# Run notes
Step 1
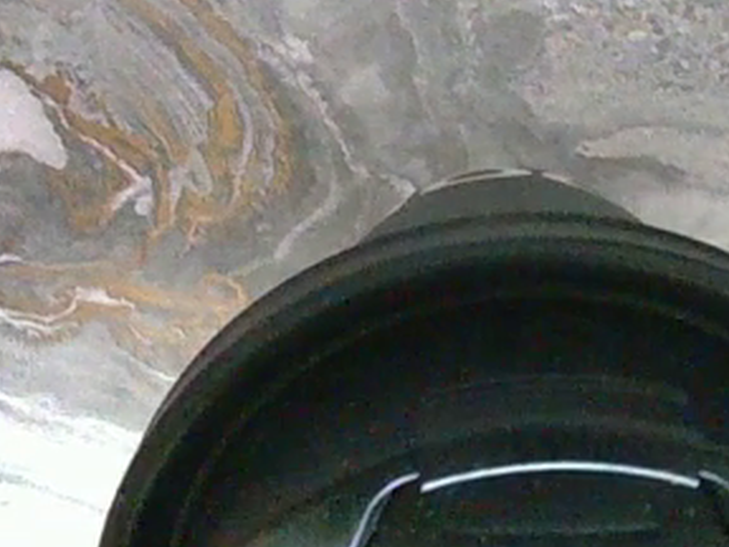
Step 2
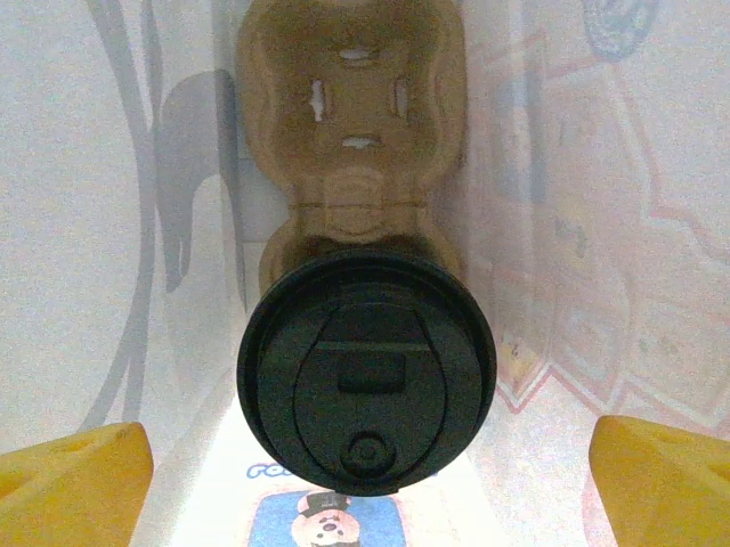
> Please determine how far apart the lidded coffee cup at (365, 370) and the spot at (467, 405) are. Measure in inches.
1.3 inches
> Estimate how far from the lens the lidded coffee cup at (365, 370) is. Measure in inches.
5.1 inches
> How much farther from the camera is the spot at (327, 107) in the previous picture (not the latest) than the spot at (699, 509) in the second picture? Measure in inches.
5.1 inches
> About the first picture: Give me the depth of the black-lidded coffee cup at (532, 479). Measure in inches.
3.1 inches
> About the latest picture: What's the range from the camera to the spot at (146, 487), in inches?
3.7 inches
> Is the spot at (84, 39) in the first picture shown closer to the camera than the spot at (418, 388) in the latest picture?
no
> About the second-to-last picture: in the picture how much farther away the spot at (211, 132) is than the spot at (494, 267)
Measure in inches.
4.3 inches
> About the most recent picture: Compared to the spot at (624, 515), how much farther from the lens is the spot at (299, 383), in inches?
1.8 inches
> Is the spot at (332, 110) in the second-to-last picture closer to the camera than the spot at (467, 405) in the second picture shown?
no
